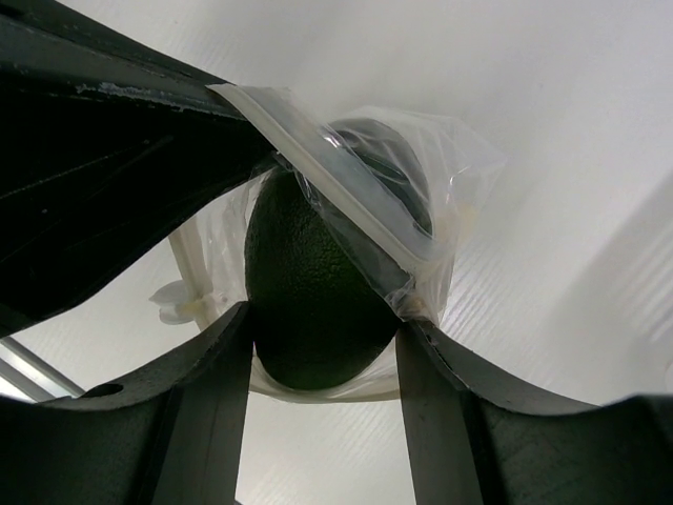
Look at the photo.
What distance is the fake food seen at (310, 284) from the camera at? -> 4.5 inches
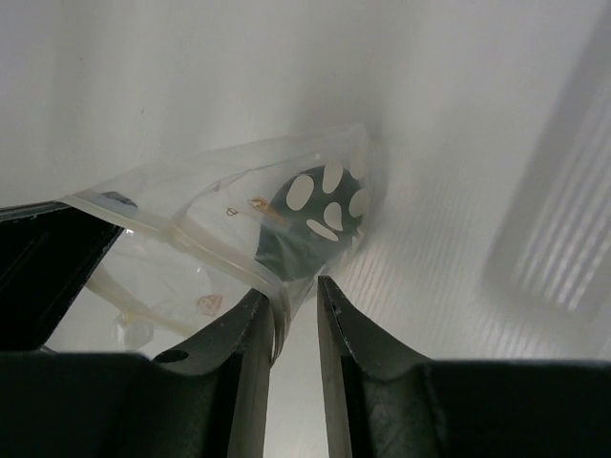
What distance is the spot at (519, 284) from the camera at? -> 9.5 inches
